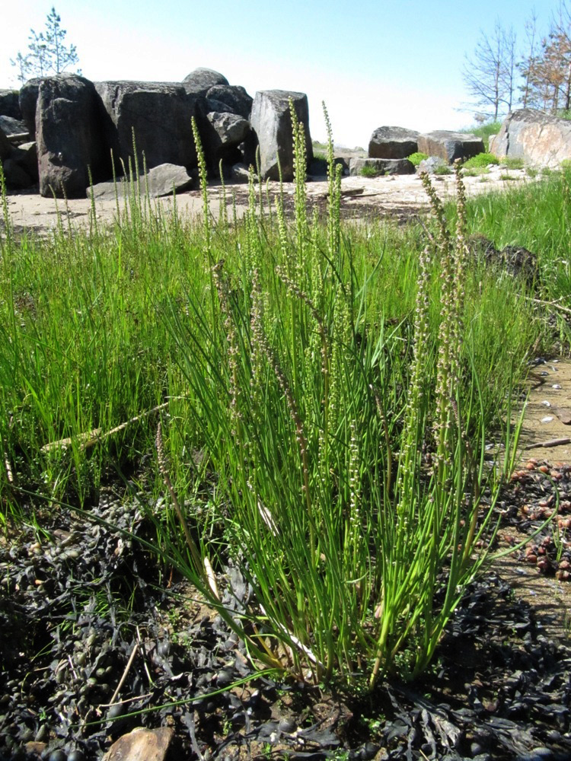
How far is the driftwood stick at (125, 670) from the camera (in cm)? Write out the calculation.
Opposite edges: (138, 643), (110, 705)
Actual size ≈ 16.1 cm
Size in the image = √((138 − 110)² + (705 − 643)²) = 68 px
Focal length ≈ 650 px
Distance = focal length × actual size ÷ size in the image = 650 × 16.1 ÷ 68 = 153.9 cm
